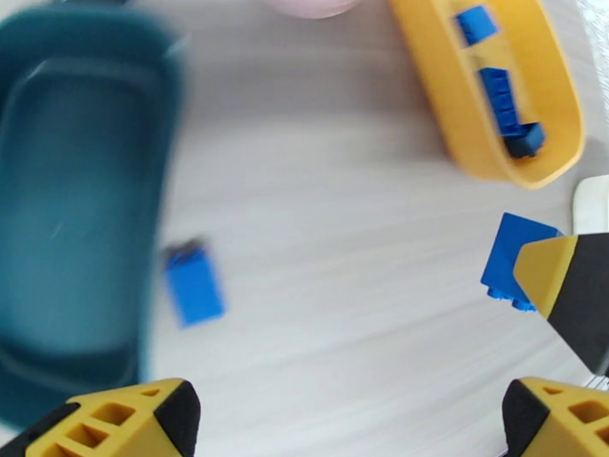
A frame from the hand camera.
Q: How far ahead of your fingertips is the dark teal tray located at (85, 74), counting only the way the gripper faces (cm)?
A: 14.0 centimetres.
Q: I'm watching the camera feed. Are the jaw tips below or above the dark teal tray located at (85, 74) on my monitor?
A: Below.
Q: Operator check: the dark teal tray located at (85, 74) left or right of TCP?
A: Left.
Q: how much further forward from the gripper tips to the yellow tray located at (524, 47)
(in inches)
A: 11.5 inches.
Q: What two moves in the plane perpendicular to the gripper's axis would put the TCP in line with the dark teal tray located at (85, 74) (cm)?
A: Left: 16.7 centimetres, then up: 10.1 centimetres.
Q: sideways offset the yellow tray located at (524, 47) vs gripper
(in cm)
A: Right: 19.2 centimetres.
